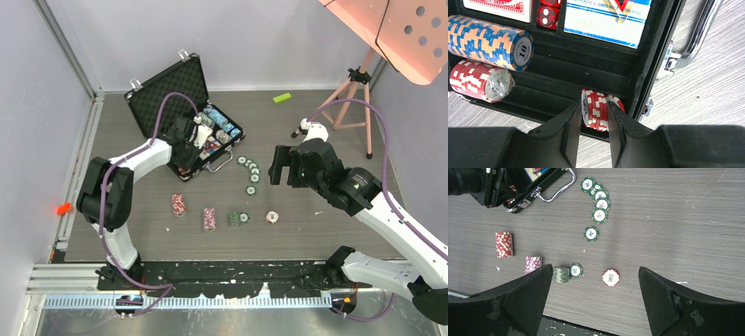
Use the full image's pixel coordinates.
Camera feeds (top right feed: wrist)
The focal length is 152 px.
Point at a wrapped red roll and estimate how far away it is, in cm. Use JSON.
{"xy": [479, 80], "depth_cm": 14.6}
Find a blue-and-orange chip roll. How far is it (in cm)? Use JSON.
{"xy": [490, 42], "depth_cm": 12.6}
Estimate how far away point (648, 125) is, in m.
0.185
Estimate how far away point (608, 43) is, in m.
0.129
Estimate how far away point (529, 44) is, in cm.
15.2
